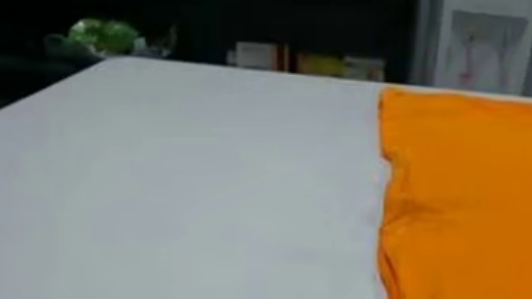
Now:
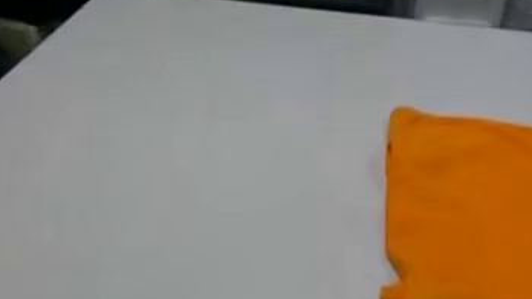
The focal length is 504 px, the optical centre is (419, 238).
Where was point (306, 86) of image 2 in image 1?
[311, 138]
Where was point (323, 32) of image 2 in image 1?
[335, 95]
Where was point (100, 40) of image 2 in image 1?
[98, 95]
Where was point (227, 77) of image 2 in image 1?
[226, 128]
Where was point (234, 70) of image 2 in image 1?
[235, 123]
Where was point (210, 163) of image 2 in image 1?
[188, 206]
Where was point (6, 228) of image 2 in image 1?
out of view
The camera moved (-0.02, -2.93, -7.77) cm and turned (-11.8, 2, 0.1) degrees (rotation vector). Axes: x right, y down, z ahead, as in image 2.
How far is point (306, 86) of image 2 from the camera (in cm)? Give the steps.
Match in image 1: (311, 138)
Lens distortion: small
Corrected for the turn = (311, 138) rotated by (11.8, -2, -0.1) degrees = (284, 23)
Disparity in y = 23 - 86 = -63 px
Pixels from centre = 23 - 238 = -215 px
Depth = (focal length · move down - pixels from centre · move ahead) / disparity = (504 · (-2.93) - (-215) · (-7.77)) / (-63) = (-1476.72 - 1670.55) / (-63) = -3147.27 / (-63) = 50.0 cm
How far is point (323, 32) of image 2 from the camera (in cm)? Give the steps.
Match in image 1: (335, 95)
Lens distortion: small
Corrected for the turn = (335, 95) rotated by (11.8, -2, -0.1) degrees = (308, -27)
Disparity in y = -27 - 32 = -59 px
Pixels from centre = -27 - 238 = -265 px
Depth = (focal length · move down - pixels from centre · move ahead) / disparity = (504 · (-2.93) - (-265) · (-7.77)) / (-59) = (-1476.72 - 2059.05) / (-59) = -3535.77 / (-59) = 59.9 cm
